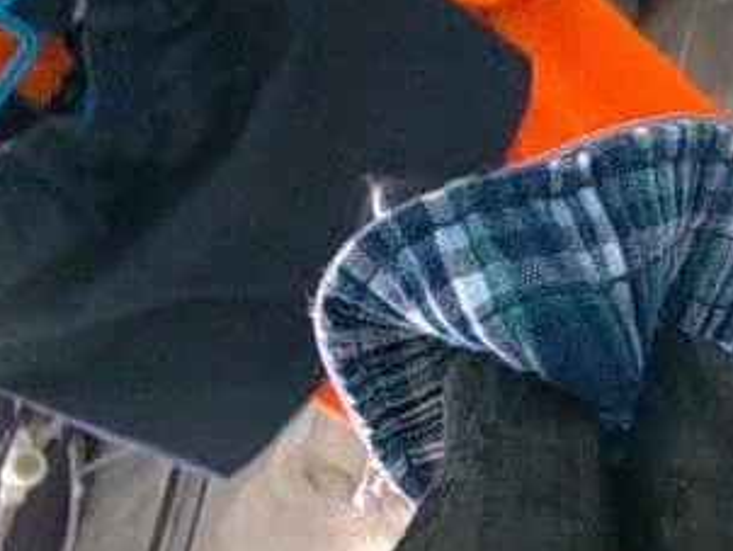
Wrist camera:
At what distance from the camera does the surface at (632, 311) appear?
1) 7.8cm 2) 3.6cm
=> 1) 7.8cm
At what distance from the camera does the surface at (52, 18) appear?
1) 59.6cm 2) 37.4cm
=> 1) 59.6cm
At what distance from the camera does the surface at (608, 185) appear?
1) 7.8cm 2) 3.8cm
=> 1) 7.8cm
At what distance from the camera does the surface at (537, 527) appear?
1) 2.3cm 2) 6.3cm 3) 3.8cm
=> 2) 6.3cm
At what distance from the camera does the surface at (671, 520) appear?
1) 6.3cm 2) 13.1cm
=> 1) 6.3cm
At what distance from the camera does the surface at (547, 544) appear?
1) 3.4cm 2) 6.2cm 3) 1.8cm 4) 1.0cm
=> 2) 6.2cm
